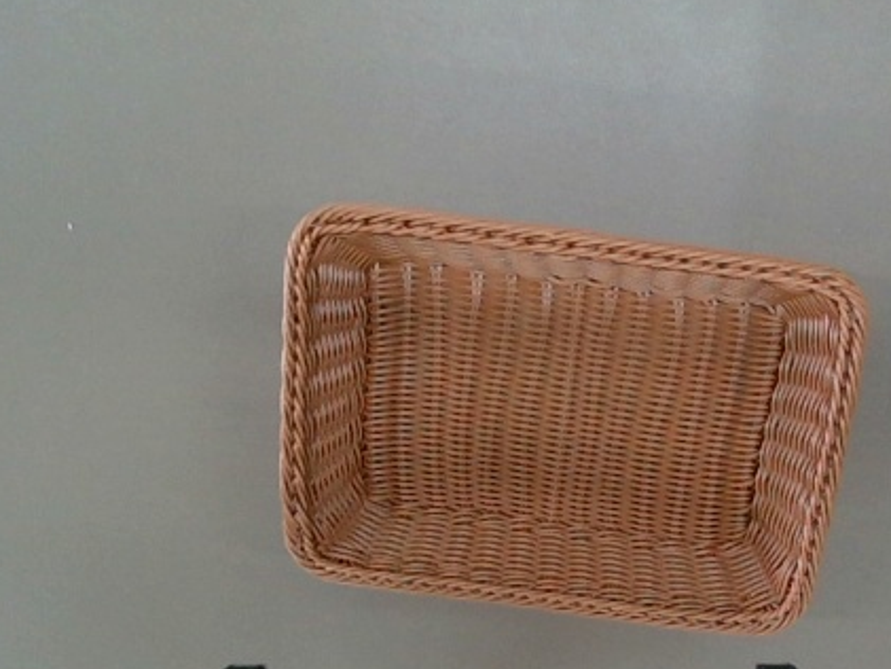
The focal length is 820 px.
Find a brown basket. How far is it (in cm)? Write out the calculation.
Location: (559, 238)
Endpoints: (282, 384), (842, 457)
Span in pixels = sqrt((842 - 282)**2 + (457 - 384)**2) = 565 px
Real span ~ 34.3 cm
Depth = focal length * real span / span in pixels = 820 * 34.3 / 565 = 49.8 cm
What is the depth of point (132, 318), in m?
0.558
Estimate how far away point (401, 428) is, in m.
0.563
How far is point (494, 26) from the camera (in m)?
0.500
